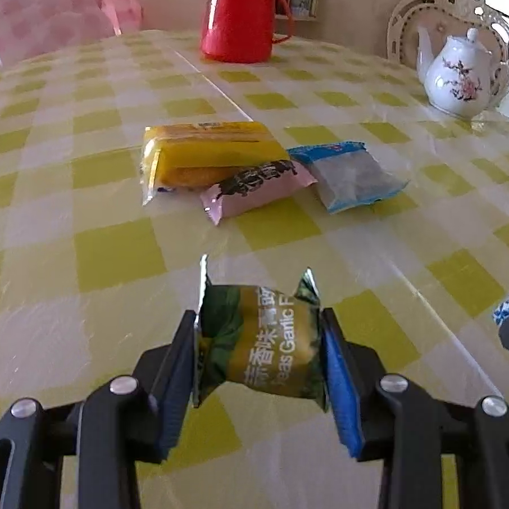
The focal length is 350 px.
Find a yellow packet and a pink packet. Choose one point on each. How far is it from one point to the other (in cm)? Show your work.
Yellow packet: at (206, 153), depth: about 24.4 cm
Pink packet: at (257, 190), depth: about 24.3 cm
Offset in the image plane: about 4.6 cm
Depth offset = 24.4 - 24.3 = 0.1 cm
Straight-line distance = sqrt(offset in the image plane^2 + depth offset^2) = sqrt(4.6^2 + 0.1^2) = 4.6 cm
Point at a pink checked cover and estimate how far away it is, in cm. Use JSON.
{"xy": [37, 4], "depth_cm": 74.8}
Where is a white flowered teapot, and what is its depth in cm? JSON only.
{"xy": [462, 75], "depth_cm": 46.4}
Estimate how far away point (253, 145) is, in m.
0.259
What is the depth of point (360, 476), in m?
0.123
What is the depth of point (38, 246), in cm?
20.2
